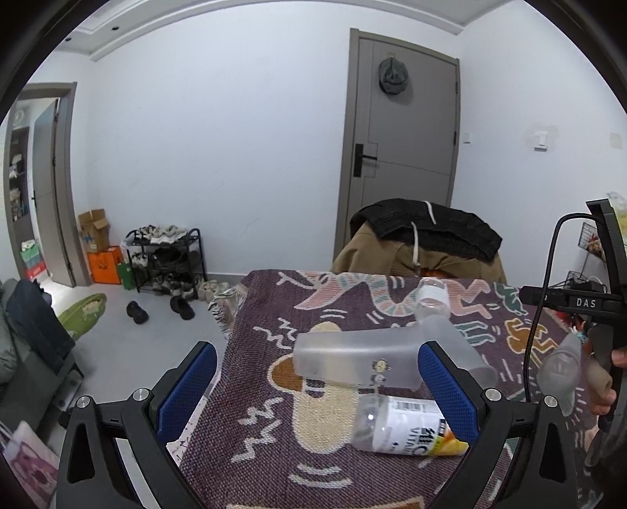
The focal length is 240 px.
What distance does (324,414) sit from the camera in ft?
0.796

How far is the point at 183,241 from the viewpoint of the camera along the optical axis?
1.525 metres

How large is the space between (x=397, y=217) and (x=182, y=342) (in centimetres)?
136.6

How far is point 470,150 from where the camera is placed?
128.8 centimetres

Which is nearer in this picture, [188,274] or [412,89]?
[412,89]

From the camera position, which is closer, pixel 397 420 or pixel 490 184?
pixel 397 420

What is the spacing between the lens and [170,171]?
1.474 metres

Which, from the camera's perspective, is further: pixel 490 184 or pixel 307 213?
pixel 307 213

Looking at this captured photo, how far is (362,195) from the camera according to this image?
1.617 meters

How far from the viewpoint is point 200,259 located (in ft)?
5.696

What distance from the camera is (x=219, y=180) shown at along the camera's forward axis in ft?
5.063

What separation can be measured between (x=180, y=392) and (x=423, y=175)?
6.090 feet

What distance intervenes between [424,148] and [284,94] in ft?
3.455

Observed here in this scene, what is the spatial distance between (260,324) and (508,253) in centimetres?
134.6

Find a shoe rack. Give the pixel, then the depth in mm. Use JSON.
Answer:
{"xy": [165, 255], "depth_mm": 1569}

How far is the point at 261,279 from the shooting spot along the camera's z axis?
0.444m

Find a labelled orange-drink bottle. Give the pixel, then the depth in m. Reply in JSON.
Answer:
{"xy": [408, 425], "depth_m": 0.174}

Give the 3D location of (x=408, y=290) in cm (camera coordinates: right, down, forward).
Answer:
(19.3, 3.9, 47.5)

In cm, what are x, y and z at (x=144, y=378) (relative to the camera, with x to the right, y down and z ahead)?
(-94.6, 58.9, 99.3)
